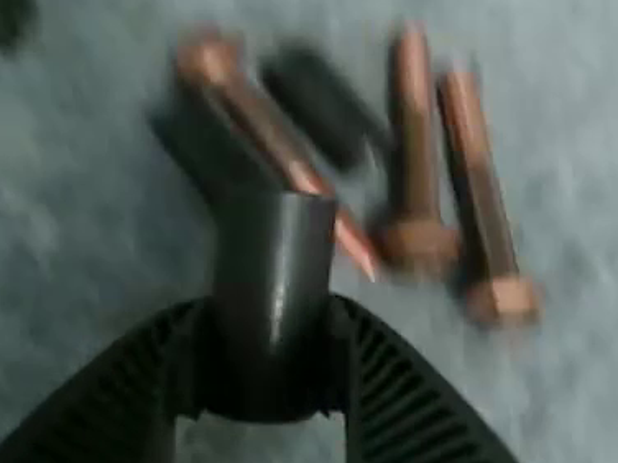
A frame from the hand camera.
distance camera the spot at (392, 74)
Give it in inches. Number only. 7.7
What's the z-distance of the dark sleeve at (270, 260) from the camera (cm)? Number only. 12.2
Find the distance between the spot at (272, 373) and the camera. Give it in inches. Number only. 4.8
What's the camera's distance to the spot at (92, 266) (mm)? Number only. 159
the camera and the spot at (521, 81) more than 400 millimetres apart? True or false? false
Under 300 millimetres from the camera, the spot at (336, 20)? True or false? true
